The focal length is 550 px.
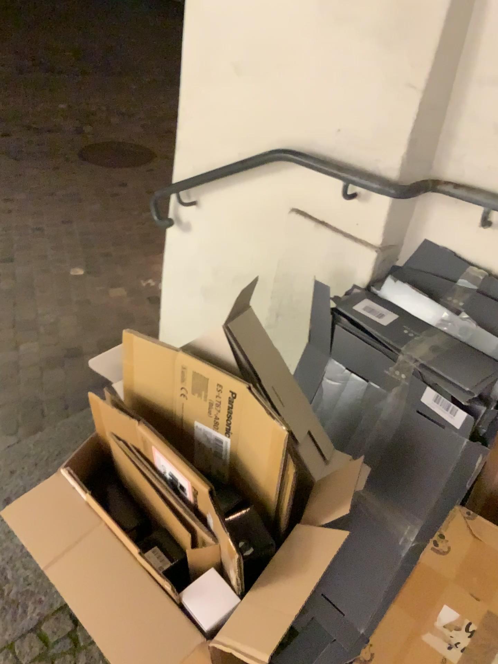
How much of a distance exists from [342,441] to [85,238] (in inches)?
118

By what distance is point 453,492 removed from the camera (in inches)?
41.8

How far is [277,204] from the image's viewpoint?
1660mm

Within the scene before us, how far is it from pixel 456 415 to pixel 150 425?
2.10 feet

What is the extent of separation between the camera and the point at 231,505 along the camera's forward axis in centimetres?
96

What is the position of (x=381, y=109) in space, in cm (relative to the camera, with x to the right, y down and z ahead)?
(32, -52, 133)

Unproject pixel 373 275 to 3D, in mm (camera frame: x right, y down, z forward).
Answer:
(336, -134, 1478)

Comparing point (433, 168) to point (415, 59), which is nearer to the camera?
point (415, 59)

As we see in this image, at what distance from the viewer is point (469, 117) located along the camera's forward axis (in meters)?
1.30

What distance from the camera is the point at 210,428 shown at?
107 centimetres

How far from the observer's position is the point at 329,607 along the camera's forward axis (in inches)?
51.5

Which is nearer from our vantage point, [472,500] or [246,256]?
[472,500]

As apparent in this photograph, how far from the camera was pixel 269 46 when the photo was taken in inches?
60.7

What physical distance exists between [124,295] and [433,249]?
87.2 inches

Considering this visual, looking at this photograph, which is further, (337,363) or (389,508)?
(337,363)

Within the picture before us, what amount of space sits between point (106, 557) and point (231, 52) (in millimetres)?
1429

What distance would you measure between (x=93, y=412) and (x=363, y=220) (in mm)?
841

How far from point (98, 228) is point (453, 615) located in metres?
3.65

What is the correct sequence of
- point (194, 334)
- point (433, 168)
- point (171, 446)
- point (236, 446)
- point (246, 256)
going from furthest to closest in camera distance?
point (194, 334), point (246, 256), point (433, 168), point (171, 446), point (236, 446)

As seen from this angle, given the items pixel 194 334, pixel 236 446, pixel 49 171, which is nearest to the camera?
pixel 236 446

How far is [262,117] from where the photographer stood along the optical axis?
162 centimetres

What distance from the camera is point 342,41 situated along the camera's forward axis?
1365 mm

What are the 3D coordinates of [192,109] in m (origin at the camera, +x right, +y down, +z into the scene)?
(-0.19, -0.72, 1.84)
